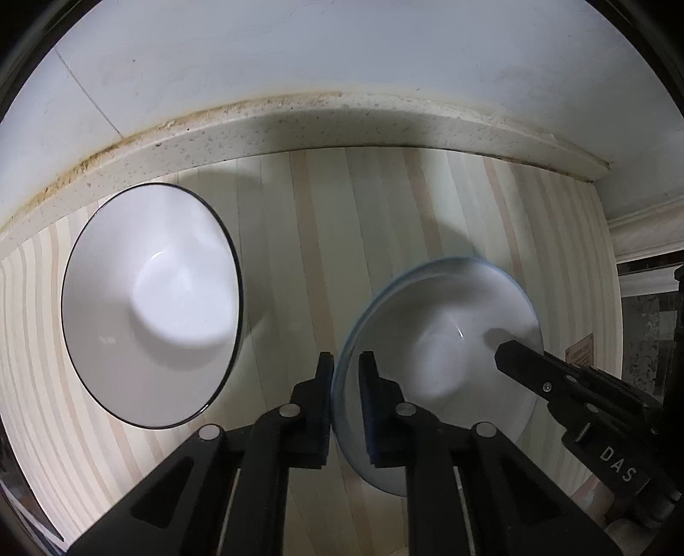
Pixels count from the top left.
<question>Do you think the surface at column 393, row 388 or the surface at column 408, row 99 is closer to the camera?
[A] the surface at column 393, row 388
[B] the surface at column 408, row 99</question>
<answer>A</answer>
<question>Check which of the surface at column 385, row 267 and the surface at column 459, row 333 is farther from the camera.
[A] the surface at column 385, row 267
[B] the surface at column 459, row 333</question>
<answer>A</answer>
<question>how far is it the surface at column 492, row 322 to the surface at column 393, row 388
[A] 5.7 cm
[B] 8.1 cm</question>
<answer>B</answer>
